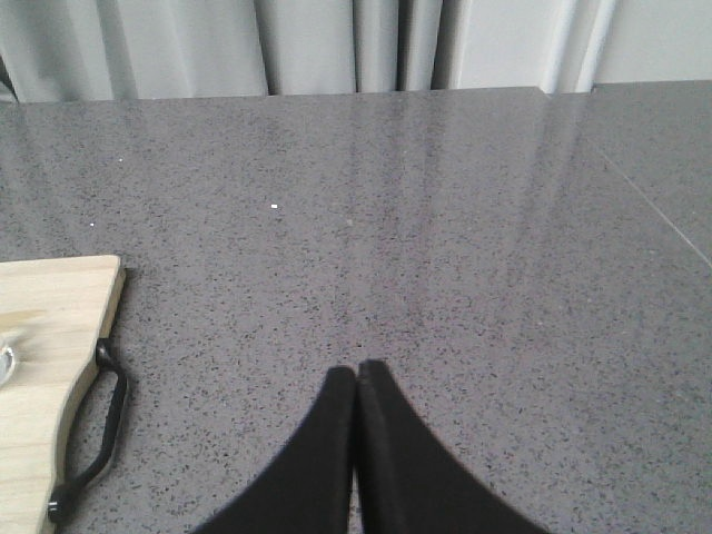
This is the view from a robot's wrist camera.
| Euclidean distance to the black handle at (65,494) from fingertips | 23.0 cm |
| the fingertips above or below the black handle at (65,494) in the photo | above |
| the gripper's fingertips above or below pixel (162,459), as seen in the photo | above |
